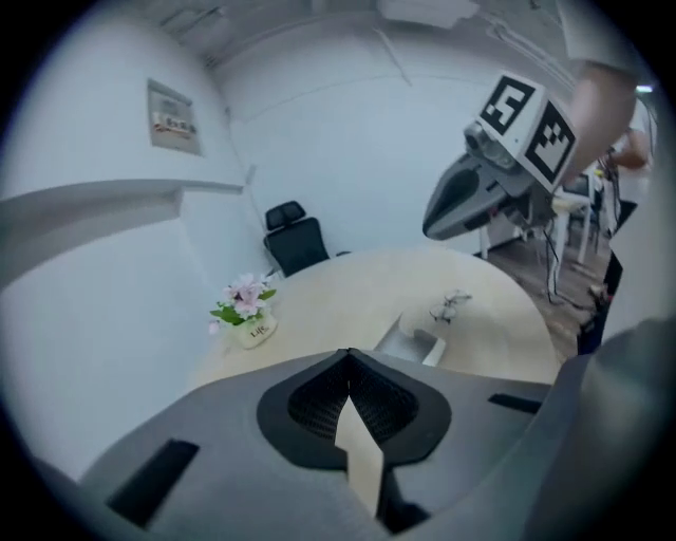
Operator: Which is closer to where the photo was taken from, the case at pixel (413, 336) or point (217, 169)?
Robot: The case at pixel (413, 336).
